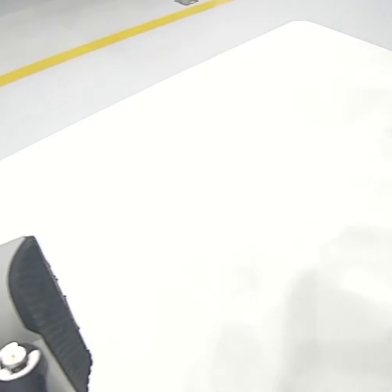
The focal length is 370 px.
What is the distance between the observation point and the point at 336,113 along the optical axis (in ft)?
1.554

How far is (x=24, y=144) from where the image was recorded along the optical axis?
154.1 centimetres

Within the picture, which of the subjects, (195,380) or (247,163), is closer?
(195,380)

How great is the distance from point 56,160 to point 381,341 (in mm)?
361

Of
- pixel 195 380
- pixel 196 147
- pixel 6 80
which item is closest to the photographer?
pixel 195 380

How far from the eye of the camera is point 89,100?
5.712 ft

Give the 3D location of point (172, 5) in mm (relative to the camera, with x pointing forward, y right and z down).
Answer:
(2530, -144, -1188)

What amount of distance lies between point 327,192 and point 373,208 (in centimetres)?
4.7

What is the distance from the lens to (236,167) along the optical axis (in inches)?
15.93

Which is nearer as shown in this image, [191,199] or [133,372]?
[133,372]

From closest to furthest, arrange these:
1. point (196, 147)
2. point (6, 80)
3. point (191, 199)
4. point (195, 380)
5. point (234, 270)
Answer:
point (195, 380), point (234, 270), point (191, 199), point (196, 147), point (6, 80)

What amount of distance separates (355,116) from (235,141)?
0.527ft

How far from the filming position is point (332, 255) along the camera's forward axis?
1.036 ft

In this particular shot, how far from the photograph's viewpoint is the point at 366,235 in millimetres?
330

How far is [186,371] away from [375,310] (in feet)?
0.509

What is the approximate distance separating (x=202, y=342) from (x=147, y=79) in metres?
1.740

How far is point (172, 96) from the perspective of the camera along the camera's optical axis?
1.669ft

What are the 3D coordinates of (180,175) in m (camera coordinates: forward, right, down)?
(0.398, -0.016, -0.020)

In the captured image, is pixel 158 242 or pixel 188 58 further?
pixel 188 58

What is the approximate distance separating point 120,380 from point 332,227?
0.225m

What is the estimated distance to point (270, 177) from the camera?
392 millimetres

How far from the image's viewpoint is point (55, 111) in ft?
5.561

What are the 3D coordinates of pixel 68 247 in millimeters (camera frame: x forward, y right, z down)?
(334, -112, 45)
